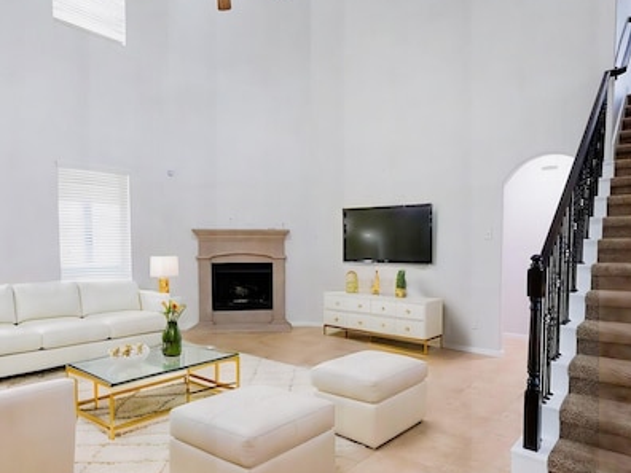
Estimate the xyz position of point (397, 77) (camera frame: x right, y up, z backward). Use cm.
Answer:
(106, 200, -591)

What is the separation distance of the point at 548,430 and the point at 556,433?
41mm

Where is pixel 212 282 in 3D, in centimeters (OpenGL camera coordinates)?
(-144, -67, -660)

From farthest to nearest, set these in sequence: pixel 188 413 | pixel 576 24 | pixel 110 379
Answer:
pixel 576 24
pixel 110 379
pixel 188 413

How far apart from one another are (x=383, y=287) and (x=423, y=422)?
2974 millimetres

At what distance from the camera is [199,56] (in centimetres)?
665

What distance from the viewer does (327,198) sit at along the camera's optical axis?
6635mm

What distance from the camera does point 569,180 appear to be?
281 cm

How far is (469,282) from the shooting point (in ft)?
17.1

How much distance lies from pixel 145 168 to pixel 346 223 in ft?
8.96

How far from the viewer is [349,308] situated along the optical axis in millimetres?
5831

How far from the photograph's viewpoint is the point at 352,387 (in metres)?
2.78

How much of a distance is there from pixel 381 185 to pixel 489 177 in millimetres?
1451

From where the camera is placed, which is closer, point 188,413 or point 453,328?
point 188,413

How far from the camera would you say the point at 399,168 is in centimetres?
588

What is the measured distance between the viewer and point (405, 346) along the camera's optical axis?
217 inches

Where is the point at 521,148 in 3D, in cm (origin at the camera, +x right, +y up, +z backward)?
(223, 93, -488)

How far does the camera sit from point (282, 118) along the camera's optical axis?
681 cm

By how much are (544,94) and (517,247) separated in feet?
6.42

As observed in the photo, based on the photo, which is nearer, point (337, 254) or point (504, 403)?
point (504, 403)

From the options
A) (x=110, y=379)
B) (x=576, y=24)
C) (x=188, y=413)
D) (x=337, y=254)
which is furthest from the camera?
(x=337, y=254)

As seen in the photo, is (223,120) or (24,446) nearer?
(24,446)

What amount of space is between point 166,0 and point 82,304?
4137mm
